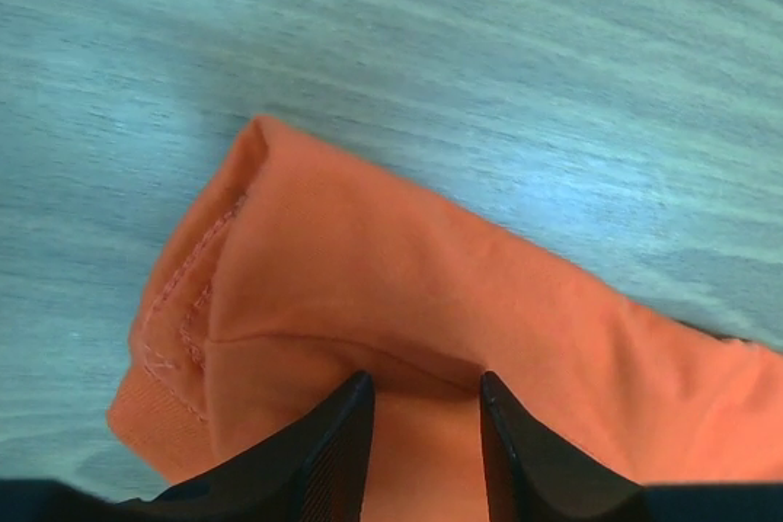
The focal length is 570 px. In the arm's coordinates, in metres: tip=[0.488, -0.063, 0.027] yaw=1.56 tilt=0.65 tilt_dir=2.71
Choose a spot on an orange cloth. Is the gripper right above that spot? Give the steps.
Orange cloth: pixel (315, 268)
Where the gripper would land: (418, 378)
Gap right in the image ~ -0.025 m
Gap up in the image ~ 0.033 m
Image right, in the arm's axes = (cos(yaw), sin(yaw)) = (cos(1.56), sin(1.56)) = (0.011, 1.000)
Image up, in the arm's axes = (-sin(yaw), cos(yaw)) = (-1.000, 0.011)
Move = gap right * image right + gap up * image up = -0.025 * (0.011, 1.000) + 0.033 * (-1.000, 0.011) = (-0.033, -0.025) m
Goal = tip + move = (0.488, -0.063) + (-0.033, -0.025) = (0.455, -0.088) m
Distance to move = sqrt((-0.033)**2 + (-0.025)**2) = 0.041 m
Lined up (within 0.02 m)? 0.041 >= 0.02, so no
